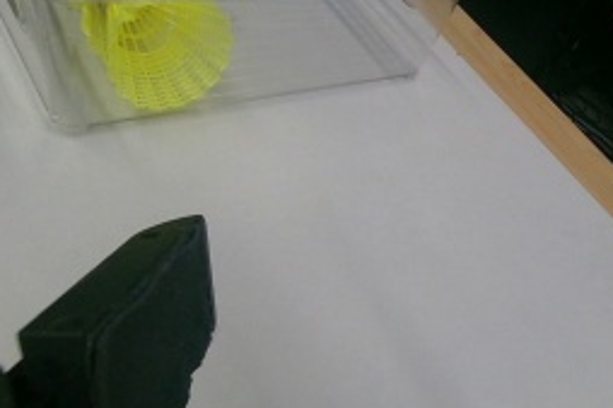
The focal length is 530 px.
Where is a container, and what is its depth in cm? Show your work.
Pixel: (355, 30)
Edges: (6, 24), (445, 24)
Size in pixels = 445 - 6 = 439 px
Actual size ~ 26.1 cm
Depth = focal length * actual size / size in pixels = 530 * 26.1 / 439 = 31.5 cm
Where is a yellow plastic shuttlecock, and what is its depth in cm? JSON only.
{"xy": [158, 30], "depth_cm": 23.6}
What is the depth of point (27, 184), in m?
0.232
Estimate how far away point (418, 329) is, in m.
0.266
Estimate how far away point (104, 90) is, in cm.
24.7
